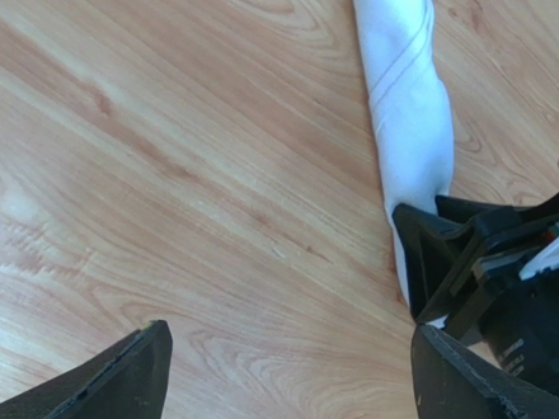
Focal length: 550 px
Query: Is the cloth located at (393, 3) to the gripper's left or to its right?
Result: Right.
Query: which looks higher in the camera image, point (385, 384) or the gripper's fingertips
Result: The gripper's fingertips.
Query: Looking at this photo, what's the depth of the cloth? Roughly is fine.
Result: 325 millimetres.
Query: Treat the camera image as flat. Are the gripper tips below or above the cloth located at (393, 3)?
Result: Below.
